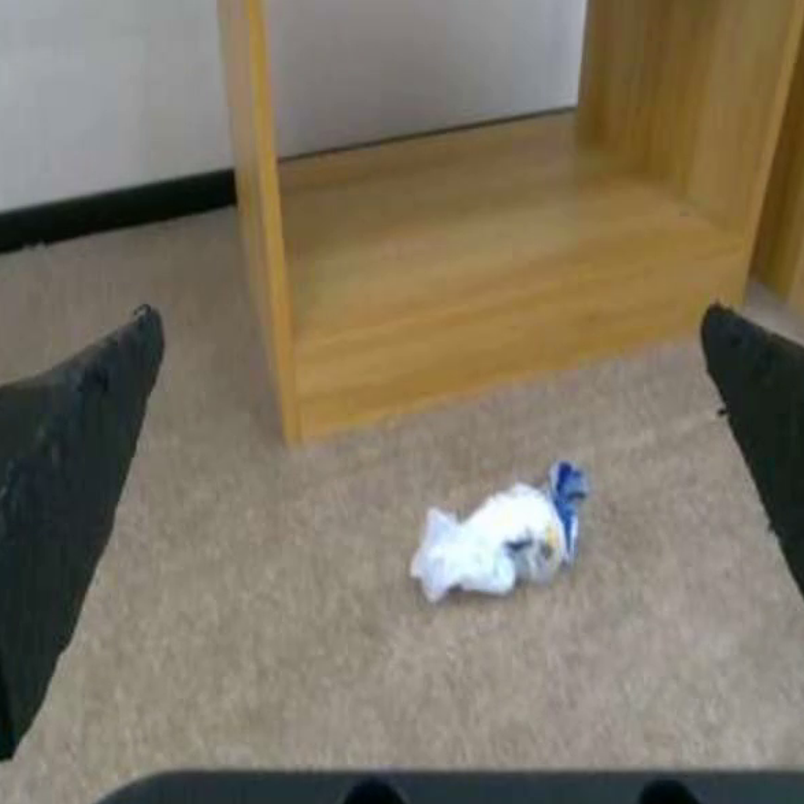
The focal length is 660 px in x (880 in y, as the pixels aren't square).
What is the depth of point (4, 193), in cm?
97.8
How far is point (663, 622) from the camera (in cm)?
54.0
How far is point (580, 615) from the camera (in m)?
0.546
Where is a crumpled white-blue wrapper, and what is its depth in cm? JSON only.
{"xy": [497, 544], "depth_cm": 54.6}
